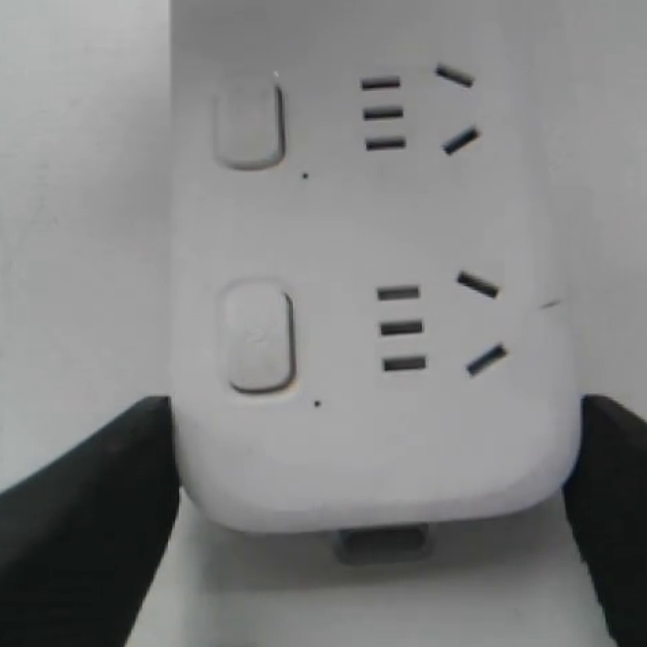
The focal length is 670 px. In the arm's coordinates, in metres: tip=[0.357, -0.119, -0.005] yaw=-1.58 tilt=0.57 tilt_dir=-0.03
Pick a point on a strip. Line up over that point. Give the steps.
Strip: at (375, 408)
Spot straight below the gripper: (381, 473)
Error right in the picture ≈ -0.001 m
Error up in the picture ≈ 0.010 m
Picture right, in the arm's axes = (cos(yaw), sin(yaw)) = (cos(-1.58), sin(-1.58)) = (-0.009, -1.000)
Picture up, in the arm's axes = (-sin(yaw), cos(yaw)) = (1.000, -0.009)
Move = error right * picture right + error up * picture up = -0.001 * (-0.009, -1.000) + 0.010 * (1.000, -0.009) = (0.010, 0.001) m
New position = tip + move = (0.357, -0.119) + (0.010, 0.001) = (0.367, -0.118) m
Length of the move = sqrt(0.010^2 + 0.001^2) = 0.010 m
Lined up to begin with (within 0.02 m)? 0.010 < 0.02, so yes
